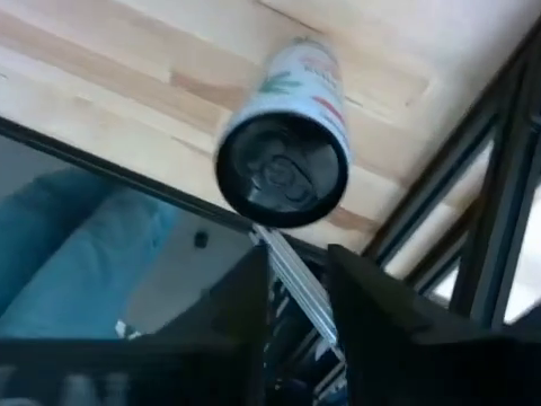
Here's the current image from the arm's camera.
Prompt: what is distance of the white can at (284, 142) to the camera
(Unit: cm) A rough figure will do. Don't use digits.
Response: fourteen centimetres

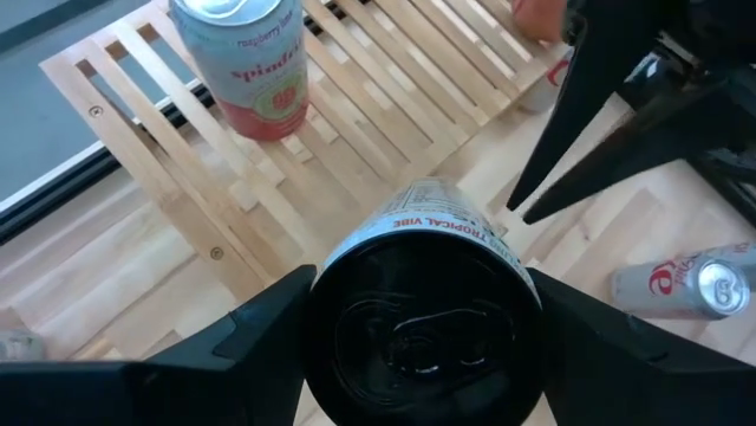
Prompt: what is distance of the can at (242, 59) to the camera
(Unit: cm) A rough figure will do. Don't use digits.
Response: nineteen centimetres

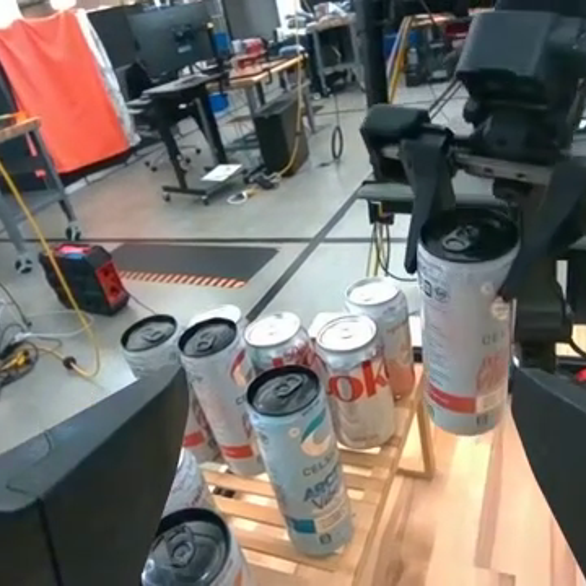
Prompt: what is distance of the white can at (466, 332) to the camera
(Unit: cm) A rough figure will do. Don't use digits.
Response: thirty-one centimetres

